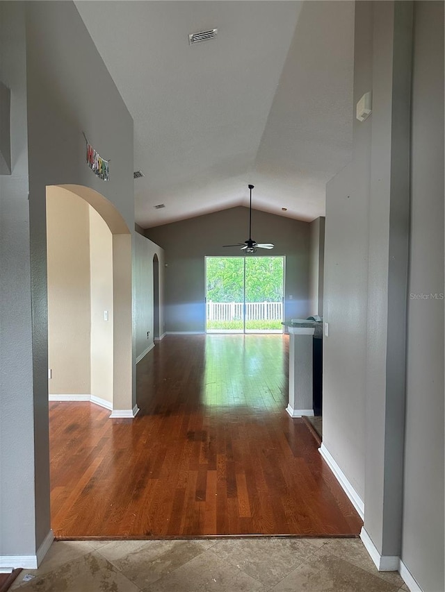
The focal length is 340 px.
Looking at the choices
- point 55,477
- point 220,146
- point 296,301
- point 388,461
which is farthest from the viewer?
point 296,301

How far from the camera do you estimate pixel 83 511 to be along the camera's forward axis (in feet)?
6.80

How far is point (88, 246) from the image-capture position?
12.9ft

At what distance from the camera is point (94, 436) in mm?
3135

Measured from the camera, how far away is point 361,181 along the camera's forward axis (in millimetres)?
2072

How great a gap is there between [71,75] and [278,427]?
3.30m

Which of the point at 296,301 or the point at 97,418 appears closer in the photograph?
the point at 97,418

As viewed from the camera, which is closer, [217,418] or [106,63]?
[106,63]

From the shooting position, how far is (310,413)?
3590mm

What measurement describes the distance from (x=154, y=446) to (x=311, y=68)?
12.0ft

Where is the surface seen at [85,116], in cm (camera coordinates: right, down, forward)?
(-95, -125, 233)

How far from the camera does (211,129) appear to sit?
415 cm

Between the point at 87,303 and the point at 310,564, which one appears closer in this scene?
the point at 310,564

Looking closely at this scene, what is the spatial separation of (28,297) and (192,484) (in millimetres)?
1683

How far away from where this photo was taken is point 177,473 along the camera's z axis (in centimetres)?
250

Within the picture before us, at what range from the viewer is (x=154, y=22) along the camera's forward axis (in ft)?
7.52

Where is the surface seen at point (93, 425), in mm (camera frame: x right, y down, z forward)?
(-1295, 1298, 3375)

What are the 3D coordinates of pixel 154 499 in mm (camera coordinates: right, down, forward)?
(-442, 1327, 2189)

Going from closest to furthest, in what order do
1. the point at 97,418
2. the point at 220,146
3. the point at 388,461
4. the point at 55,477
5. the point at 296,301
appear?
1. the point at 388,461
2. the point at 55,477
3. the point at 97,418
4. the point at 220,146
5. the point at 296,301

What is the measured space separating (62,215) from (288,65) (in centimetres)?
287

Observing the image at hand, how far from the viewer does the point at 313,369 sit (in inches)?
146

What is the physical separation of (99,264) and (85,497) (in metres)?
2.42

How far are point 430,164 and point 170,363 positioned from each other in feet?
17.4
